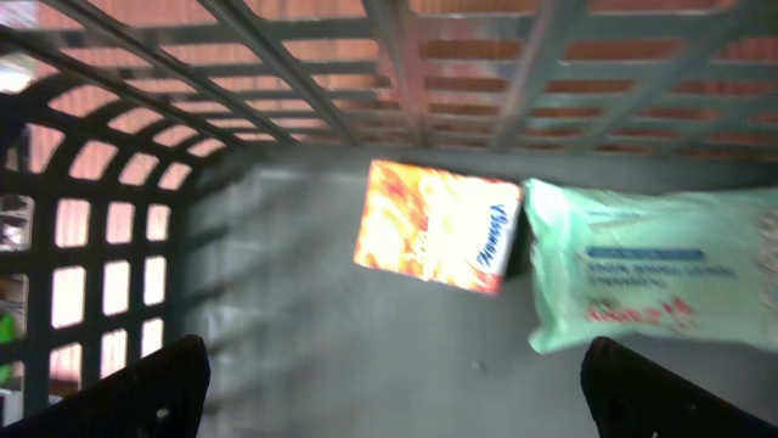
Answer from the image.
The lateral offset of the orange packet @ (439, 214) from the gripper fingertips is 0.023 metres right.
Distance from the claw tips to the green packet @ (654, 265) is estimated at 0.139 metres.
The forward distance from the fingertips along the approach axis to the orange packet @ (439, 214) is 0.100 metres.
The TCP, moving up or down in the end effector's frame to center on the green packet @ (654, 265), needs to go 0.021 metres down.
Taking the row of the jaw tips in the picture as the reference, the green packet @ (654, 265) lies above it.
